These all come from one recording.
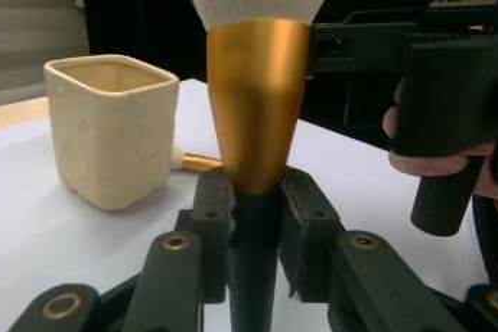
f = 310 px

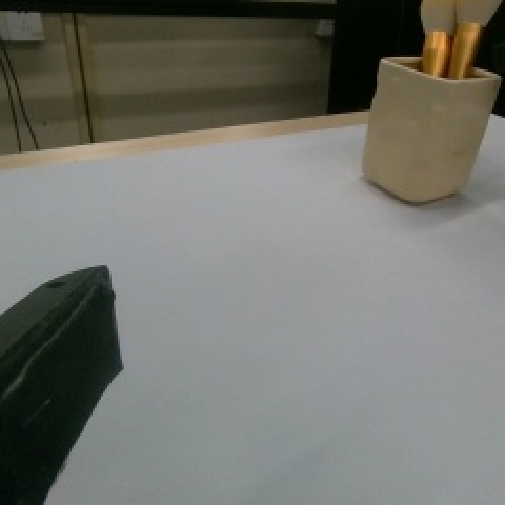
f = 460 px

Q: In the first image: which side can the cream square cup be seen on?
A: Left
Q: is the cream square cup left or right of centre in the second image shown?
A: Right
